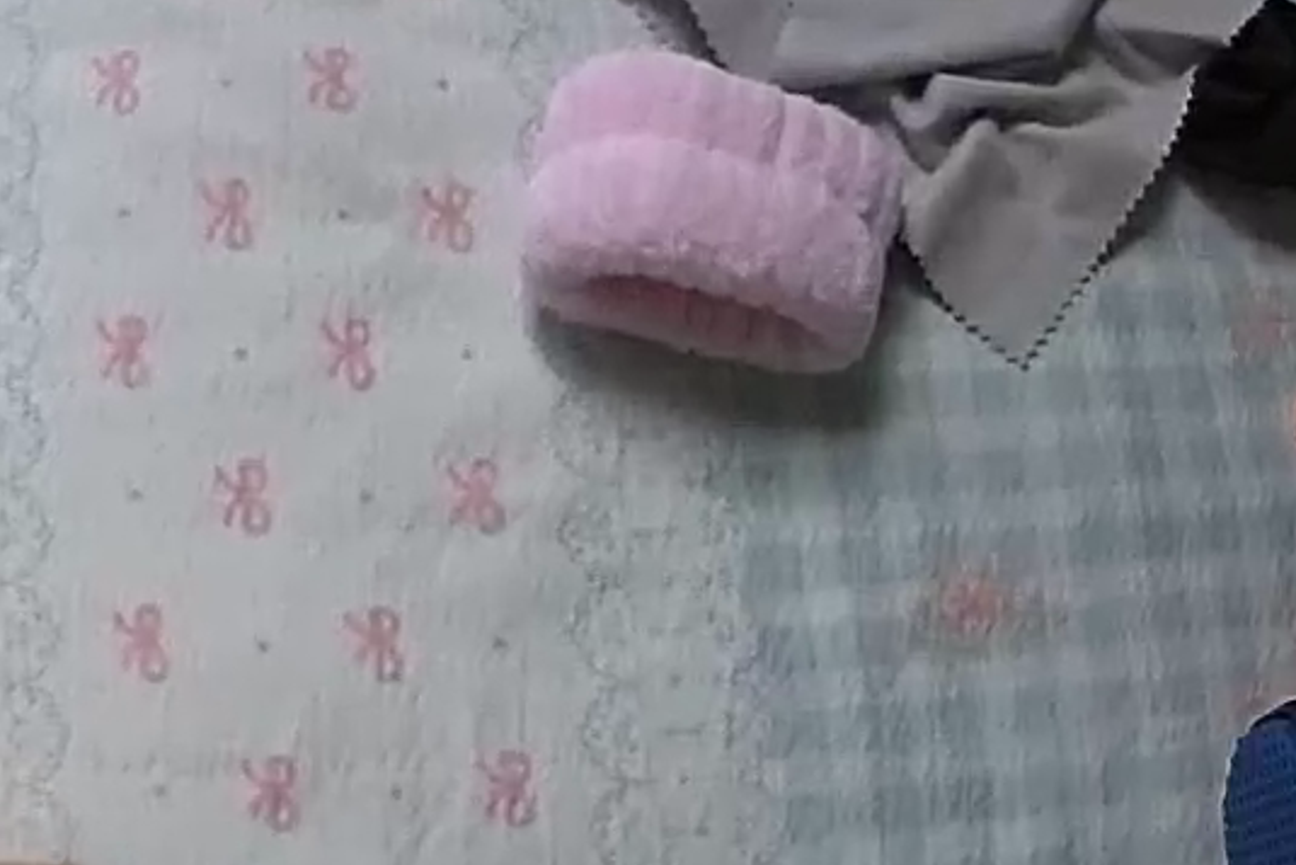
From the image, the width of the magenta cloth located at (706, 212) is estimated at three inches.
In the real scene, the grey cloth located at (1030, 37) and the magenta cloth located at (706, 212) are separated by four inches, point to point.
